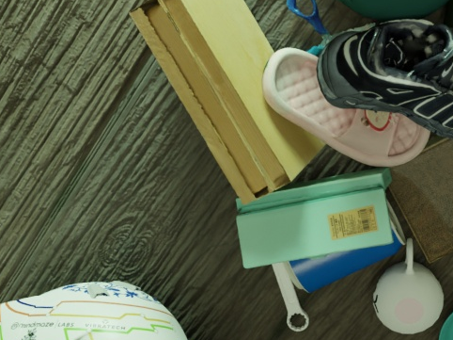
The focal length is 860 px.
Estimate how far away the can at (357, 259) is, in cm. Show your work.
Opposite edges: (295, 286), (398, 223)
Real size parallel to the image plane ≈ 15.2 cm
Apparent size = sqrt((398 - 295)^2 + (286 - 223)^2) = 121 px
Distance from the camera = focal length * real size / apparent size = 860 * 15.2 / 121 = 108.0 cm
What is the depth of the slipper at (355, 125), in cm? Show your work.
Opposite edges: (266, 64), (411, 160)
Real size parallel to the image plane ≈ 20.3 cm
Apparent size = sqrt((411 - 266)^2 + (160 - 64)^2) = 174 px
Distance from the camera = focal length * real size / apparent size = 860 * 20.3 / 174 = 100.3 cm
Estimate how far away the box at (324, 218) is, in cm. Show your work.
Opposite edges: (237, 232), (387, 205)
Real size parallel to the image plane ≈ 18.4 cm
Apparent size = sqrt((387 - 237)^2 + (232 - 205)^2) = 152 px
Distance from the camera = focal length * real size / apparent size = 860 * 18.4 / 152 = 104.1 cm
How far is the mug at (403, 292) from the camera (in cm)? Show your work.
Opposite edges: (410, 238), (402, 334)
Real size parallel to the image plane ≈ 12.3 cm
Apparent size = sqrt((410 - 402)^2 + (334 - 238)^2) = 96 px
Distance from the camera = focal length * real size / apparent size = 860 * 12.3 / 96 = 110.2 cm
